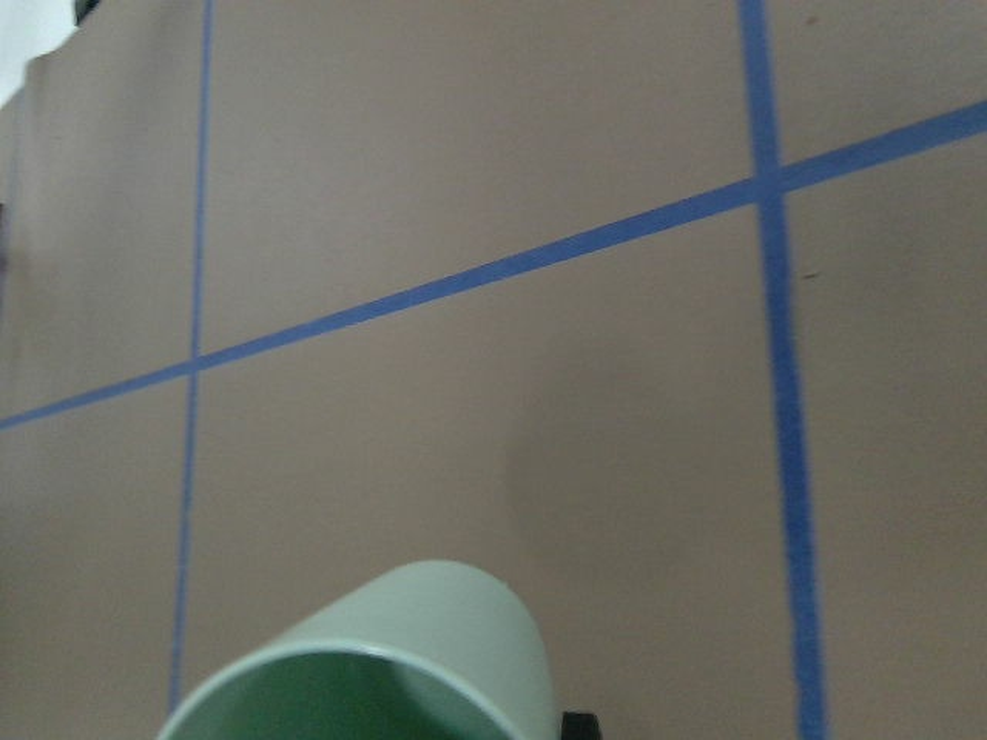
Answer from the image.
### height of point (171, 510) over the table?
0.0 centimetres

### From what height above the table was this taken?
26.6 centimetres

